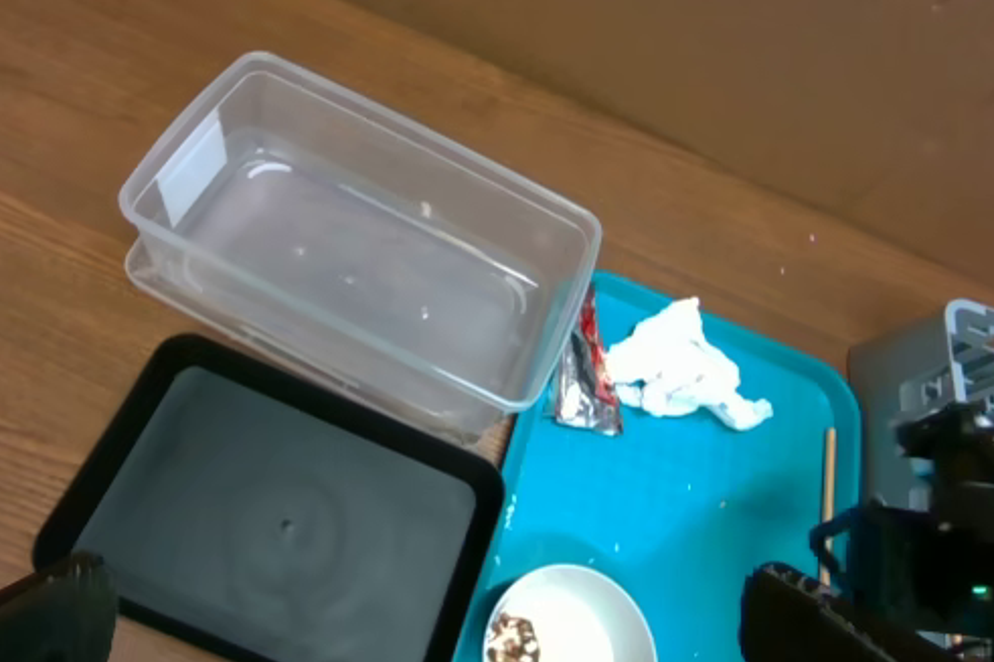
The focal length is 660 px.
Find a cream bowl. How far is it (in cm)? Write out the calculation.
Position in the image: (569, 638)
Endpoints: (482, 641), (652, 641)
Size in the image = 652 - 482 = 170 px
Physical size ≈ 11.6 cm
Distance from the camera = focal length × physical size / size in the image = 660 × 11.6 / 170 = 45.0 cm
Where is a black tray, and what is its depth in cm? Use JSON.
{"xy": [270, 525], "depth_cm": 46.6}
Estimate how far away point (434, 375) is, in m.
0.437
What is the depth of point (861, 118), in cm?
61.7
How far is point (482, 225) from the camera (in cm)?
56.9
